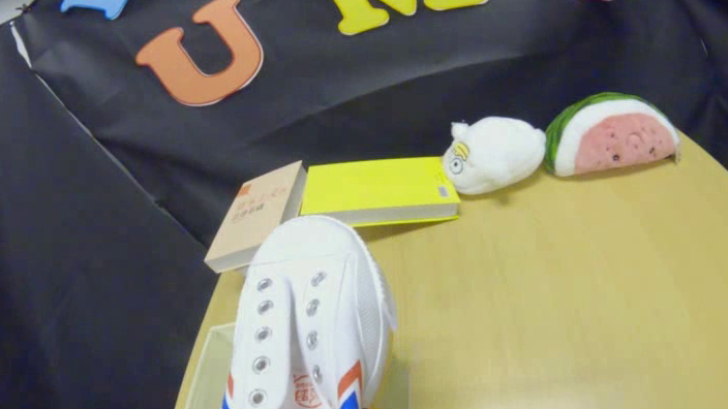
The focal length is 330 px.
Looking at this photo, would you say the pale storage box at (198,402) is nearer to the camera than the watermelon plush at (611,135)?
Yep
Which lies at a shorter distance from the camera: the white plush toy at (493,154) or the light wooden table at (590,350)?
light wooden table
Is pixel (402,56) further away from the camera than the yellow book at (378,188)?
Yep
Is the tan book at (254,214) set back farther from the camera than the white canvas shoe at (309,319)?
Yep
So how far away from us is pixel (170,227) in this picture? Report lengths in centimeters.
94.6
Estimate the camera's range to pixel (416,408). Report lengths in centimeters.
31.6
